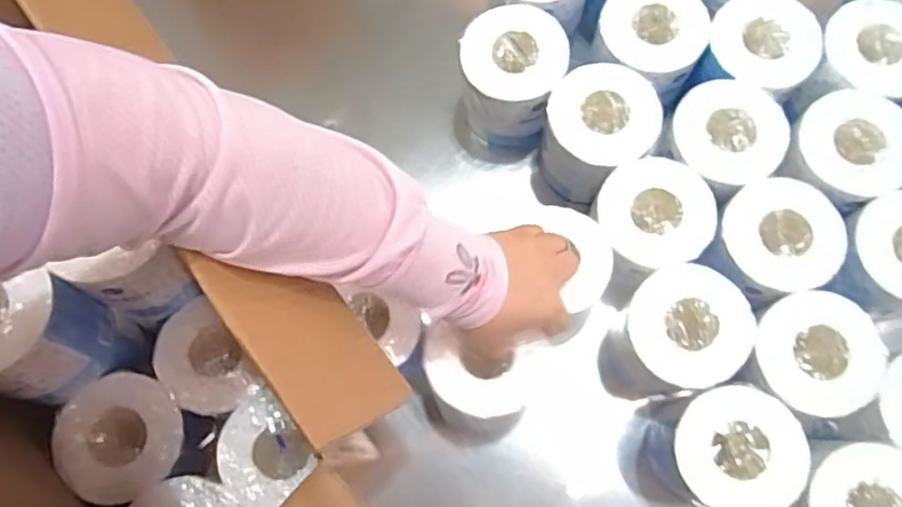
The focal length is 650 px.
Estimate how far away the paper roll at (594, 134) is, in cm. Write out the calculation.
Opposite edges: (588, 63), (588, 205)
Actual span ≈ 13.8 cm
Span in pixels = 205 − 63 = 142 px
Depth = focal length × actual span / span in pixels = 650 × 13.8 / 142 = 63.2 cm
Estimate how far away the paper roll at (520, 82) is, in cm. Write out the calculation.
Opposite edges: (512, 4), (512, 161)
Actual span ≈ 16.1 cm
Span in pixels = 161 − 4 = 157 px
Depth = focal length × actual span / span in pixels = 650 × 16.1 / 157 = 66.7 cm
